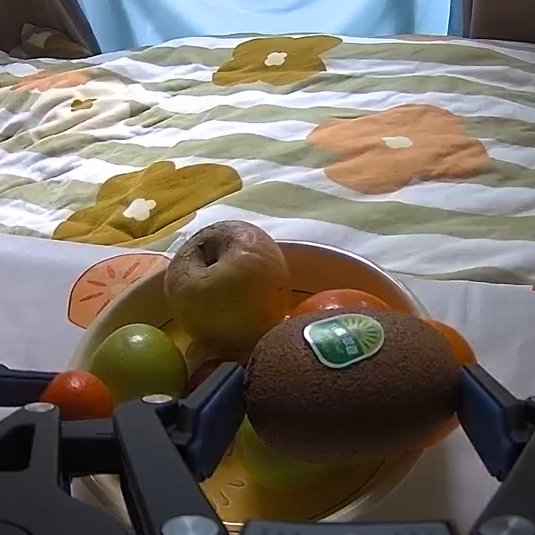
If the russet apple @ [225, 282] is struck on the side facing away from the kiwi, which way does it get knocked from the camera's view, left or right? -> right
If the arm drove the camera straight at either of the russet apple or the kiwi at the same speed, which would leave less time to stop before impact? -> the kiwi
To make the kiwi's bounding box enclose the russet apple as well, do you extend it on the right or left side? -> left
If the image were displayed upside down on a monitor, which of the russet apple or the kiwi would a viewer see further up the screen? -> the kiwi
